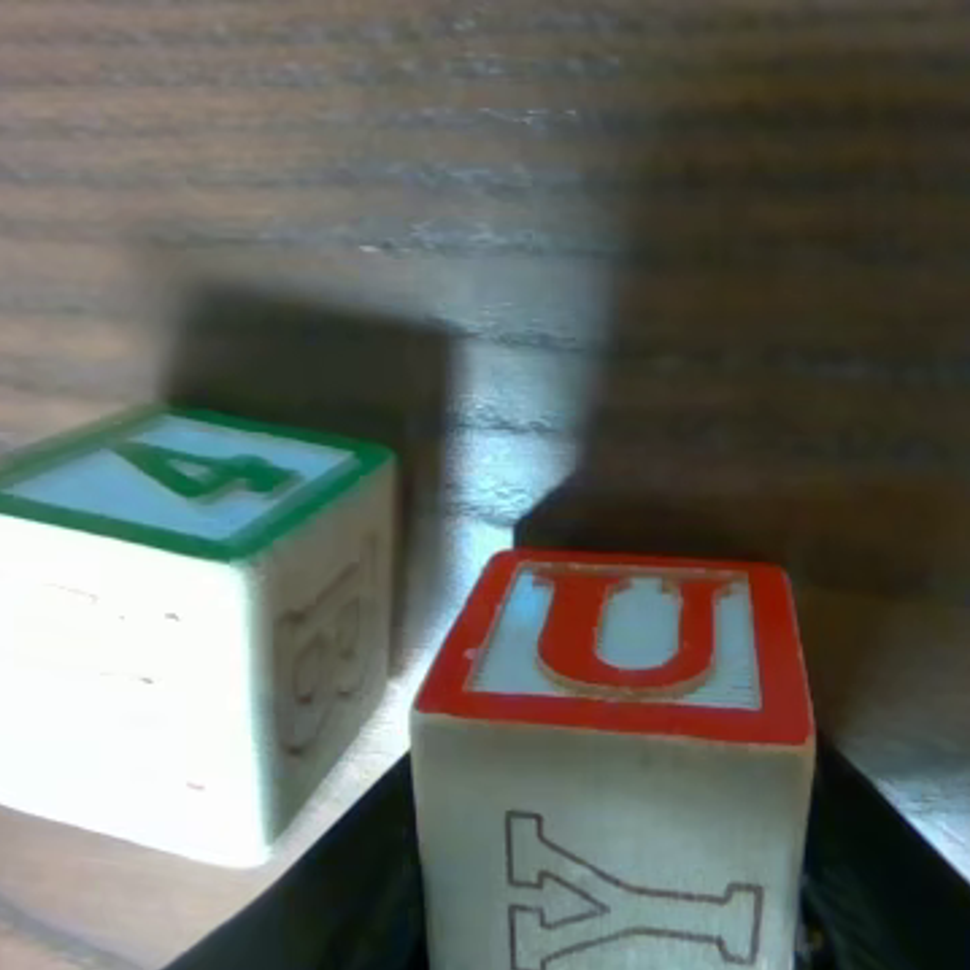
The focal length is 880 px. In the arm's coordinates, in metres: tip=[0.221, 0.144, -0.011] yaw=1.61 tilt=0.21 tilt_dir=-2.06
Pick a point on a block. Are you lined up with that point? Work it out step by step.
Block: pixel (160, 552)
Where the gripper would land: (618, 769)
Error right in the picture ≈ -0.034 m
Error up in the picture ≈ 0.035 m
Picture right, in the arm's axes = (cos(yaw), sin(yaw)) = (cos(1.61), sin(1.61)) = (-0.039, 0.999)
Picture up, in the arm's axes = (-sin(yaw), cos(yaw)) = (-0.999, -0.039)
Move = error right × picture right + error up × picture up = -0.034 × (-0.039, 0.999) + 0.035 × (-0.999, -0.039) = (-0.034, -0.035) m
Target = tip + move = (0.221, 0.144) + (-0.034, -0.035) = (0.187, 0.109) m
Length of the move = √((-0.034)² + (-0.035)²) = 0.049 m
Lined up (within 0.02 m)? 0.049 ≥ 0.02, so no
